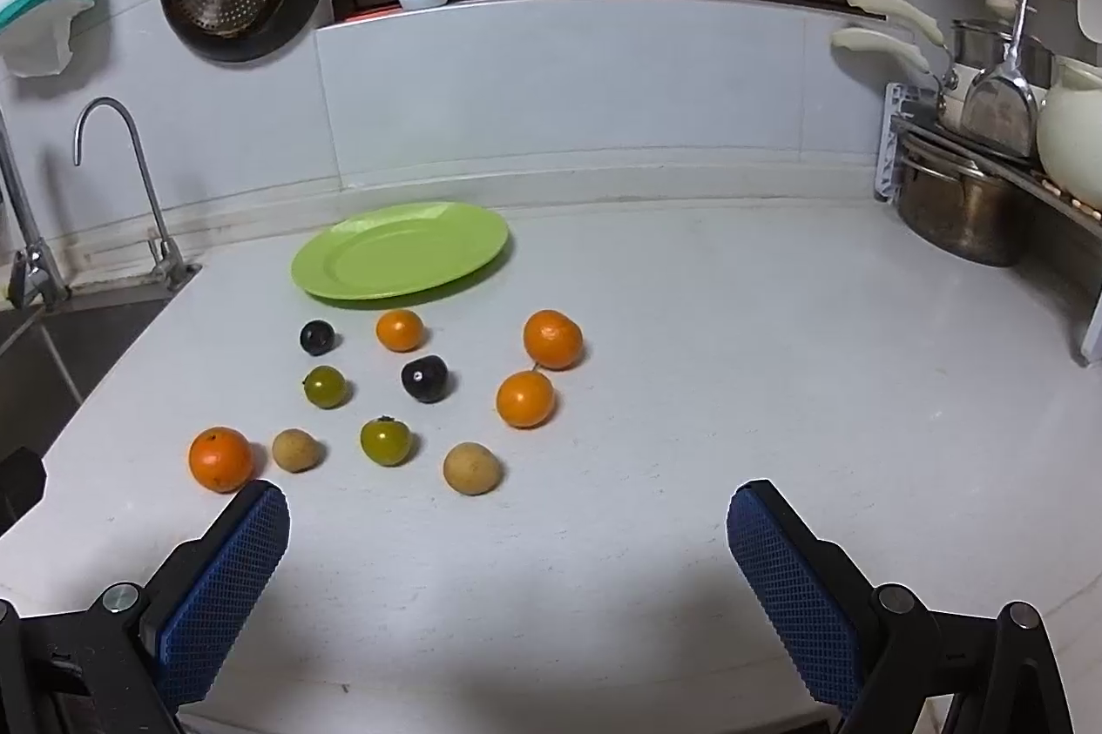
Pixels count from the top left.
From the camera's point of view, does the tan fruit at (471,468) need to move closer or farther to get to the pot at (962,212)? Answer: farther
Getting the pot at (962,212) to the tan fruit at (471,468) means moving it which way on screen, right or left? Answer: left
relative to the tan fruit at (471,468), is the empty green plate at (400,251) down or up in the photo Answer: up
Which side of the largest at (220,460) is the pot at (962,212) on in the image, left or right? Answer: right
Is the width of the tan fruit at (471,468) smaller than 2 centimetres? Reply YES or NO. Answer: NO
Determine if the pot at (962,212) sits right or left of the empty green plate at (400,251) in the picture. Answer: right
